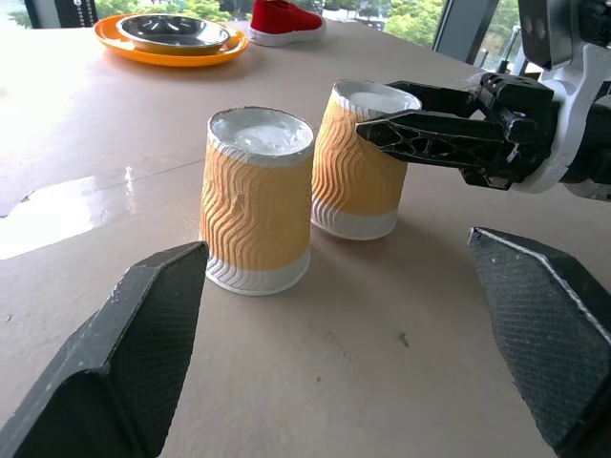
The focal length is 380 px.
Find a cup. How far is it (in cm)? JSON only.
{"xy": [357, 181], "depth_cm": 23.2}
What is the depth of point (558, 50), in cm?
18.7
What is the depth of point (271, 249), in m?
0.20
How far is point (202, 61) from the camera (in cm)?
47.1
